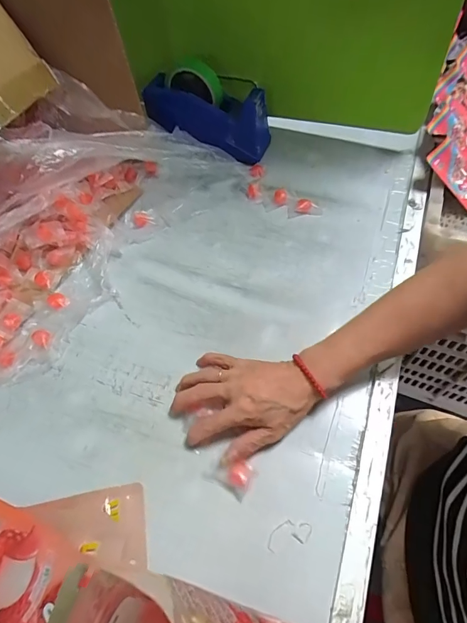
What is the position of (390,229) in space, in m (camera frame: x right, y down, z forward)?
(0.231, -0.121, 0.535)

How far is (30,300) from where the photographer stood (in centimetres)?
49.4

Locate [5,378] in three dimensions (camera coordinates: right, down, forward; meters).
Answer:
(-0.280, 0.082, 0.445)

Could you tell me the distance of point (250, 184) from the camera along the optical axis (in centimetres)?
58.4

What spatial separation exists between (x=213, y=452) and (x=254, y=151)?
48.9 centimetres

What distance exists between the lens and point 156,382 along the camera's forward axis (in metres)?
0.430

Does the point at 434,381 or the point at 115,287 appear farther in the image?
the point at 434,381

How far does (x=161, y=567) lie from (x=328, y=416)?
214 mm

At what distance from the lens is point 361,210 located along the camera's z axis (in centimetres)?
55.6

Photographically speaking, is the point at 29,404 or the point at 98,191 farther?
the point at 98,191

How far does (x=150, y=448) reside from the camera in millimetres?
388

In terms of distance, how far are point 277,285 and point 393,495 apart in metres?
0.293

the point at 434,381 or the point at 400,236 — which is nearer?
the point at 400,236

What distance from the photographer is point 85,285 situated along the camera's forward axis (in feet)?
1.692

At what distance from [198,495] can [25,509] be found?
0.558 ft

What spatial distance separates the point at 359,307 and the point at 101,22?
48.0cm

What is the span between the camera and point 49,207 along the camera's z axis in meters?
0.519

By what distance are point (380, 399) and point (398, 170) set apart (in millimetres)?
416

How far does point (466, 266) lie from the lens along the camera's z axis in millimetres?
326

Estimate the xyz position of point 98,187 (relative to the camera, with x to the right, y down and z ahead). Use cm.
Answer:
(-21.5, -19.7, 57.5)

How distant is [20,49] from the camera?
45.2cm

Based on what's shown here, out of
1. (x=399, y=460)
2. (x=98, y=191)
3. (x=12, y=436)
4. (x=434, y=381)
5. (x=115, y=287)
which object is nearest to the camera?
(x=12, y=436)

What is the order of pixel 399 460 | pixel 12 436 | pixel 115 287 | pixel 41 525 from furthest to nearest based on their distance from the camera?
pixel 115 287 → pixel 399 460 → pixel 12 436 → pixel 41 525
